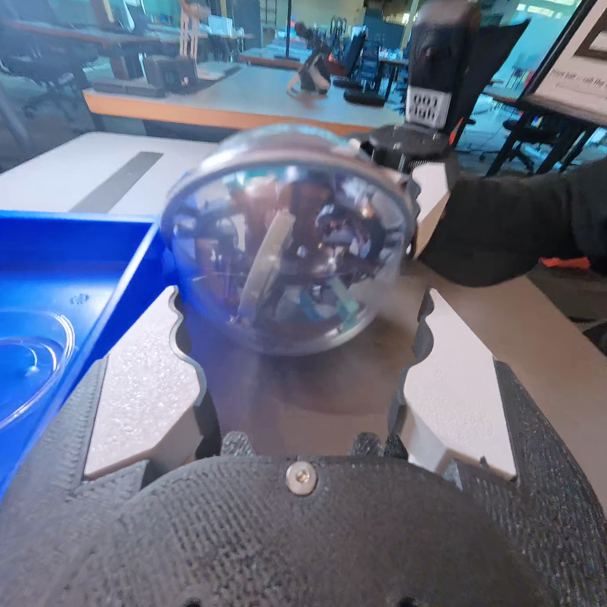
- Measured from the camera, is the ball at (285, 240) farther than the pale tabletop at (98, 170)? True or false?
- false
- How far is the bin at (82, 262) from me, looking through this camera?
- 0.270 m
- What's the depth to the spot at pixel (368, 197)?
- 0.117 m
